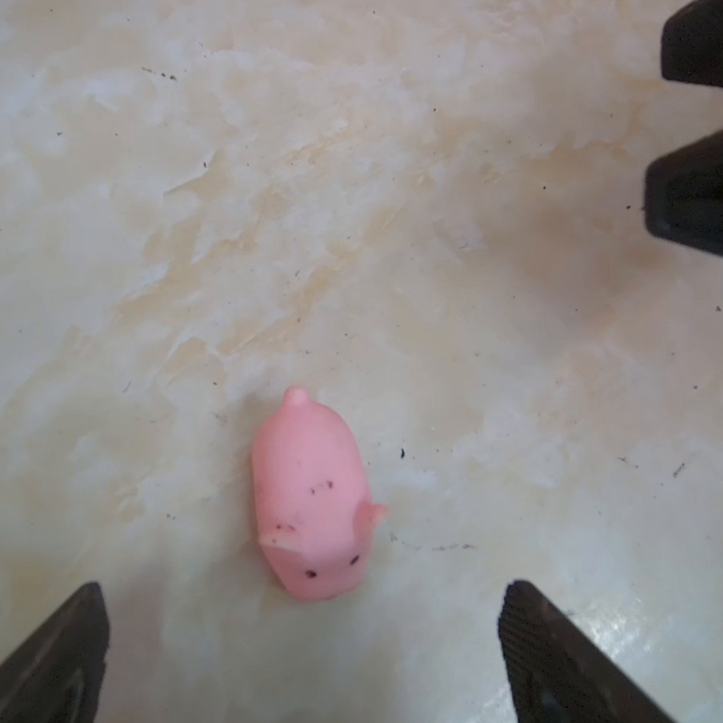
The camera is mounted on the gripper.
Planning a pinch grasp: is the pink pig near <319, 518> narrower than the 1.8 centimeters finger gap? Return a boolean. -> False
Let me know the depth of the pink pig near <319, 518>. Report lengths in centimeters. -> 11.7
